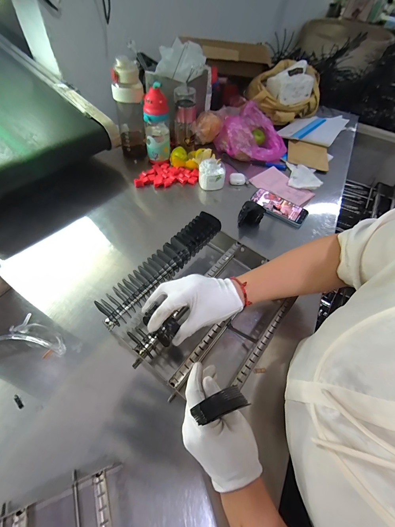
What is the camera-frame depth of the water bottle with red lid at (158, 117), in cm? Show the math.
Edges: (154, 81), (158, 163)
True size across the line of sight ≈ 24.9 cm
Apparent size = √((158 − 154)² + (163 − 81)²) = 82 px
Focal length ≈ 240 px
Depth = focal length × true size ÷ apparent size = 240 × 24.9 ÷ 82 = 72.9 cm
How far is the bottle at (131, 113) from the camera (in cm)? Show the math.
Edges: (122, 55), (137, 159)
True size across the line of sight ≈ 32.1 cm
Apparent size = √((137 − 122)² + (159 − 55)²) = 105 px
Depth = focal length × true size ÷ apparent size = 240 × 32.1 ÷ 105 = 73.4 cm
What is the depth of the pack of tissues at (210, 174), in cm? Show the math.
Edges: (212, 157), (212, 191)
True size across the line of sight ≈ 10.4 cm
Apparent size = 191 − 157 = 34 px
Depth = focal length × true size ÷ apparent size = 240 × 10.4 ÷ 34 = 73.4 cm
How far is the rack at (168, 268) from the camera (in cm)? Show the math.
Edges: (132, 270), (245, 383)
True size across the line of sight ≈ 29.9 cm
Apparent size = √((245 − 132)² + (383 − 270)²) = 160 px
Depth = focal length × true size ÷ apparent size = 240 × 29.9 ÷ 160 = 44.9 cm
